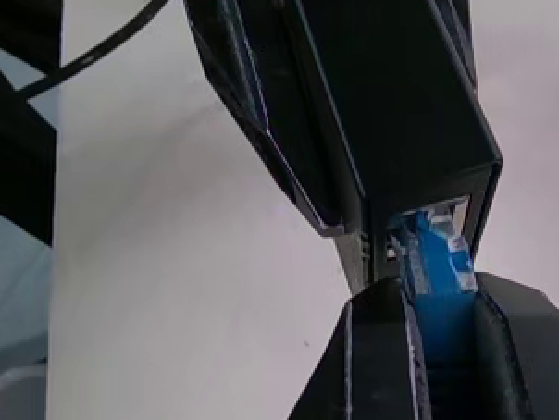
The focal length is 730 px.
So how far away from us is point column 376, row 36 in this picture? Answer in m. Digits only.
0.100
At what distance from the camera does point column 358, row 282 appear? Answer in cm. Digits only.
11.2
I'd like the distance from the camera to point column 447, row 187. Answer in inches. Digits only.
3.7
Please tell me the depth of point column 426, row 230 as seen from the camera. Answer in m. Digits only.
0.096
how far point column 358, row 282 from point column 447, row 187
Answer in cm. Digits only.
2.4
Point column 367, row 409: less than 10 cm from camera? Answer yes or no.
yes
